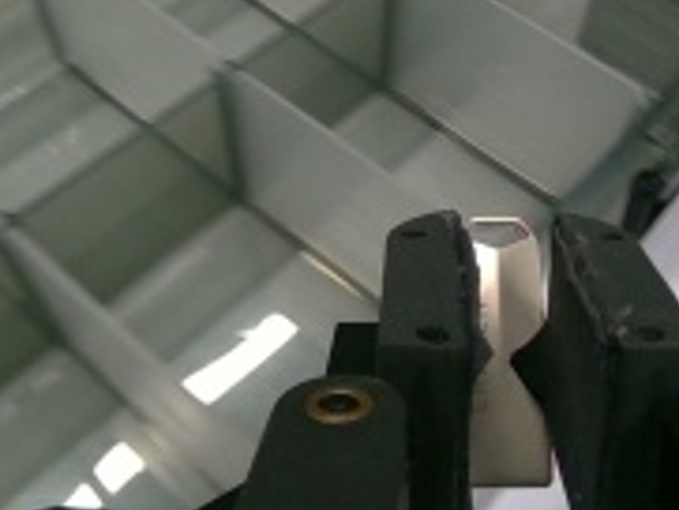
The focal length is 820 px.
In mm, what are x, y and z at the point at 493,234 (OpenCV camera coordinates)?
(20, -3, 103)

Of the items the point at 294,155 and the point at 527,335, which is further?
the point at 294,155

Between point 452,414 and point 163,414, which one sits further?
point 163,414

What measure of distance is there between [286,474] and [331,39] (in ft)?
0.423

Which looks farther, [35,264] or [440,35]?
[440,35]

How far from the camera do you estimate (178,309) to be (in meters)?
0.175

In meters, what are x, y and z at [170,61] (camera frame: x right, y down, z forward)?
(-0.033, -0.039, 0.171)

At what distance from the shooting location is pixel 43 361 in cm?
16.7

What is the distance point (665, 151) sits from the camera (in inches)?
6.26

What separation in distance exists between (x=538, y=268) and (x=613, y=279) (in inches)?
0.65

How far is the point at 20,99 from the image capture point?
0.678ft

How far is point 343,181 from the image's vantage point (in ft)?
0.496

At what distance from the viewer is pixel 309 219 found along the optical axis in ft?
0.565

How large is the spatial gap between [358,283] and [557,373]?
0.089m

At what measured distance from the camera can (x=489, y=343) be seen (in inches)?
3.76

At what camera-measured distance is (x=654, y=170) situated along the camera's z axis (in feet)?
0.532

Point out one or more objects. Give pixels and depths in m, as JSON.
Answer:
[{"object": "small pale divider plate", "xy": [504, 350], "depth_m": 0.096}]

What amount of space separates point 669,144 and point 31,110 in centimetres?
14.7
